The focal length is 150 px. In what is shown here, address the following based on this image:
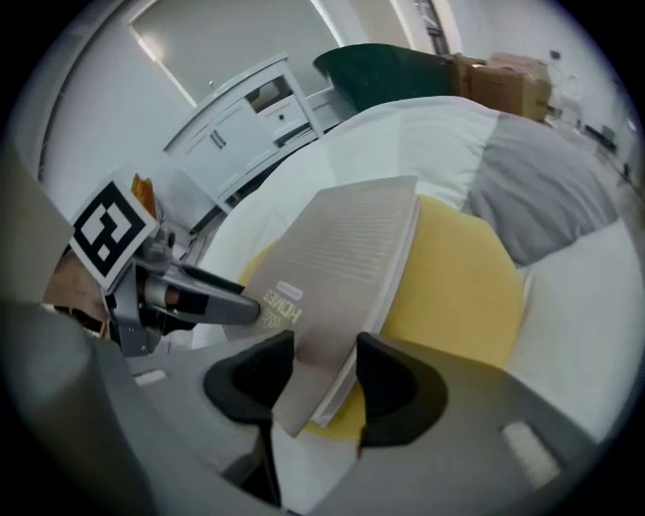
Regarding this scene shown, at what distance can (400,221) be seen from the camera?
119 millimetres

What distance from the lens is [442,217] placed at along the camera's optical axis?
17.7 cm

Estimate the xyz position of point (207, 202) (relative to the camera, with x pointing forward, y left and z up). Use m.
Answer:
(1.324, 1.219, 0.607)

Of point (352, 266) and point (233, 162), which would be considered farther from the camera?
point (233, 162)

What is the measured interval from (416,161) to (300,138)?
94.8 cm

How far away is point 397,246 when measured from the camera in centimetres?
11.1

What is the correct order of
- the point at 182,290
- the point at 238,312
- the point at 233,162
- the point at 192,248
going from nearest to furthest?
the point at 182,290
the point at 238,312
the point at 233,162
the point at 192,248

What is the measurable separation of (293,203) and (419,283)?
319mm

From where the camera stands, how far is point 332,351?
9.4 centimetres

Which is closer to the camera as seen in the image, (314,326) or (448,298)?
(314,326)

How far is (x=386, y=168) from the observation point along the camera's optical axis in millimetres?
269

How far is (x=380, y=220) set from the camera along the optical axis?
12.7 centimetres

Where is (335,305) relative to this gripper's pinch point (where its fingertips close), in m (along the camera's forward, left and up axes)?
(0.001, -0.015, 0.020)

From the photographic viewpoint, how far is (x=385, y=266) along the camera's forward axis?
107 mm

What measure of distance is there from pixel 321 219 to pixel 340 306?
0.306 ft

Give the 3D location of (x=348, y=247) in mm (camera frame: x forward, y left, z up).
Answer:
(127, -21, 10)

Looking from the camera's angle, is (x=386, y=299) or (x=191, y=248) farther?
(x=191, y=248)

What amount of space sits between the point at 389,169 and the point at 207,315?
1.175 ft

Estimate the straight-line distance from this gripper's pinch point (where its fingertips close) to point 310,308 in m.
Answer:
0.018

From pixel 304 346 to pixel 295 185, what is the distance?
1.249 feet

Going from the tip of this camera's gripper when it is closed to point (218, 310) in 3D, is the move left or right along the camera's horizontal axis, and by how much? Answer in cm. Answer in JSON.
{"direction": "left", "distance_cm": 8.1}

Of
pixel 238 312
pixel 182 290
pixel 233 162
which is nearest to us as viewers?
pixel 182 290

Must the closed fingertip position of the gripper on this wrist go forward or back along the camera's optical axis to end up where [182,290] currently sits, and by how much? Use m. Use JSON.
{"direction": "back", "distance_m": 0.019}

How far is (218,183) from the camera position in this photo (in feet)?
2.923

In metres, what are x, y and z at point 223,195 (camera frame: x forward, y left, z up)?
(0.956, 0.733, 0.475)

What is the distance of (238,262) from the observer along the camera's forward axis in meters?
0.304

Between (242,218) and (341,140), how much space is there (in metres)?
0.345
